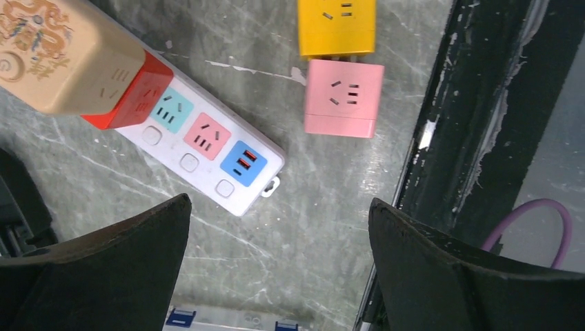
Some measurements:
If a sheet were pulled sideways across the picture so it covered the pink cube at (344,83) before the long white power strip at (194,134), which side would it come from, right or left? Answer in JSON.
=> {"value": "right"}
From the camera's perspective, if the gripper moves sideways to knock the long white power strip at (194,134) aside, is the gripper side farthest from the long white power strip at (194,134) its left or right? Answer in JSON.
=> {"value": "right"}
